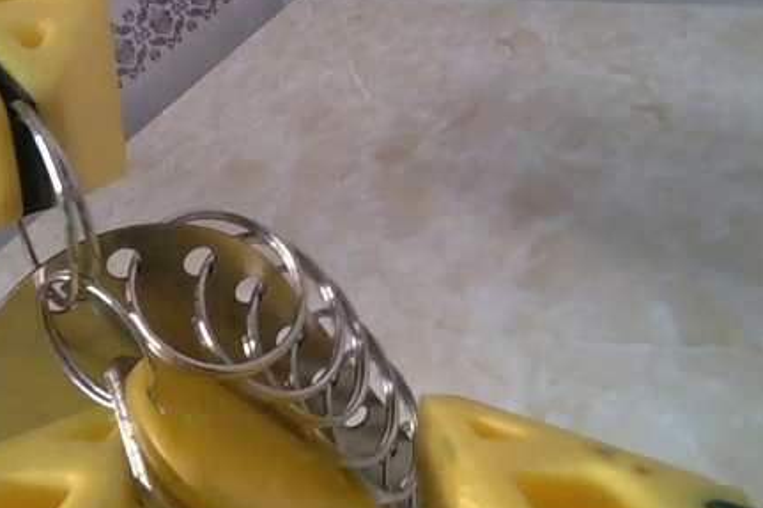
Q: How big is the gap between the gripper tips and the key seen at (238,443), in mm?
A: 11 mm
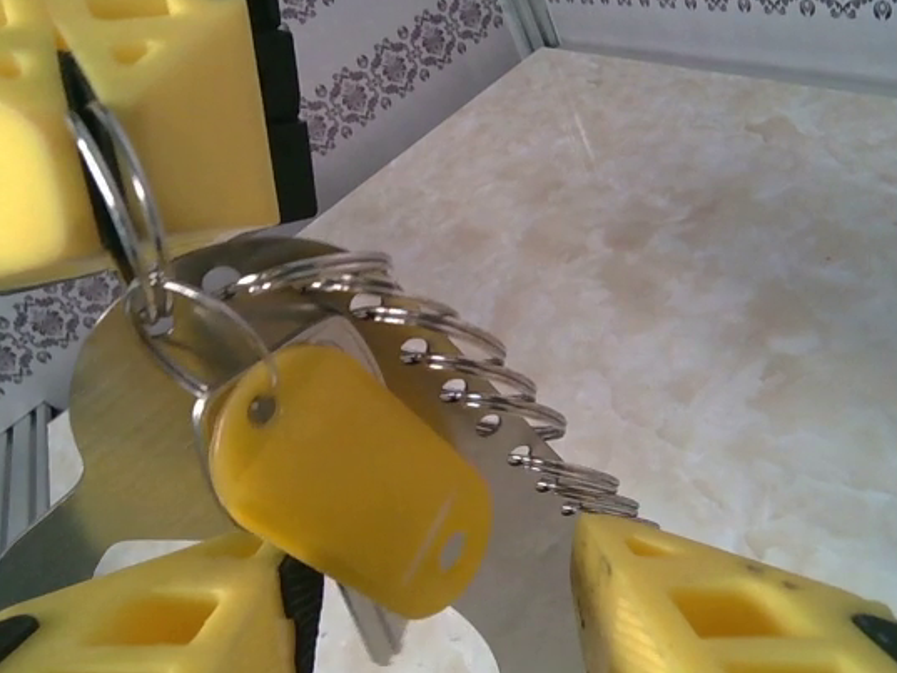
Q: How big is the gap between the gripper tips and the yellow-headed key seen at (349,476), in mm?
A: 22 mm
